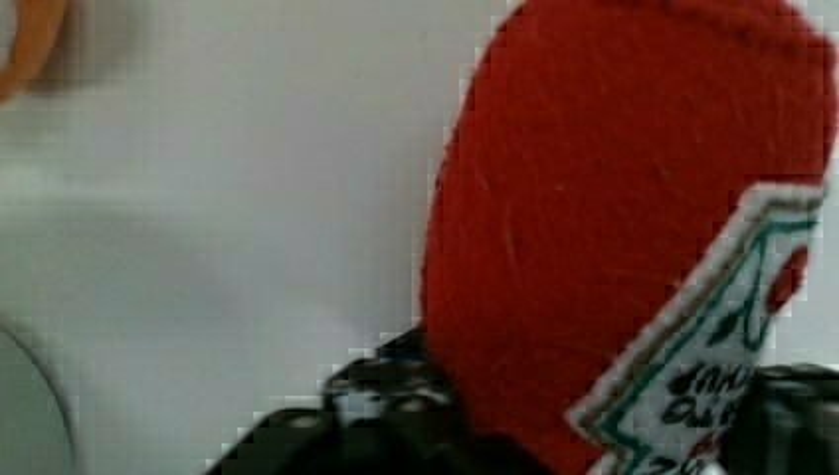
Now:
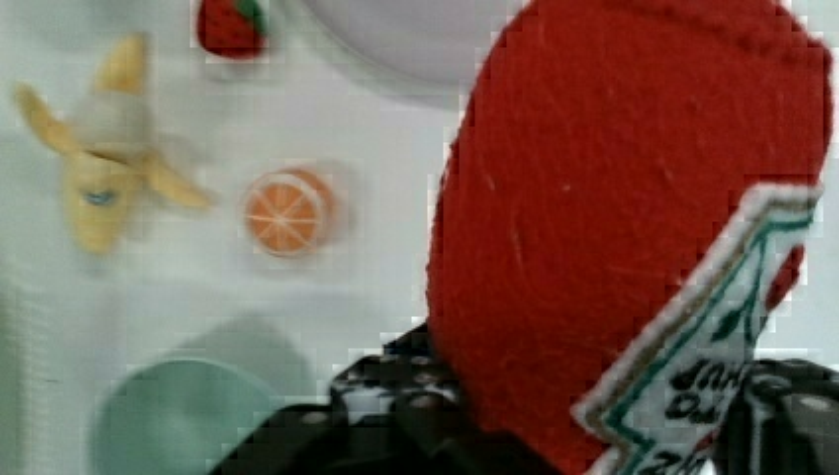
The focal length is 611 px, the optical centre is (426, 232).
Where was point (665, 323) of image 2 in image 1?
moved
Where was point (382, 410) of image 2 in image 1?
moved
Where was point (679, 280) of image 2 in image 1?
moved
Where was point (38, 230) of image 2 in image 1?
out of view
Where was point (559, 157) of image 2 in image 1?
moved
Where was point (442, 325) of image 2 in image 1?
on the gripper
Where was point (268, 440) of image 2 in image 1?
on the gripper
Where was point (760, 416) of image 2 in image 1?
on the gripper
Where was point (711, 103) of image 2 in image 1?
moved
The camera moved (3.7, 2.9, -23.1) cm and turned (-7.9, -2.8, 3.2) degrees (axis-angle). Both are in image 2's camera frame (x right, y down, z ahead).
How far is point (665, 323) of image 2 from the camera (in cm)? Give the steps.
Same point in image 1: it moved, so can't triangulate
Depth ≈ 9.9 cm
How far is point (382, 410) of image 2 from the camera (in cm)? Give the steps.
Same point in image 1: it moved, so can't triangulate
Depth ≈ 11.1 cm
